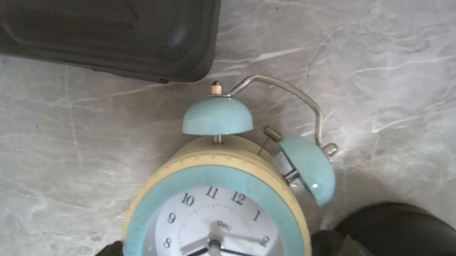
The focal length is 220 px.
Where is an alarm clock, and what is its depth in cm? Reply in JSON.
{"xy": [216, 236], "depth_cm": 10.1}
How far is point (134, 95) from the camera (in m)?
0.14
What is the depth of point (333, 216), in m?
0.14
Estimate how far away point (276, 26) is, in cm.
13.3
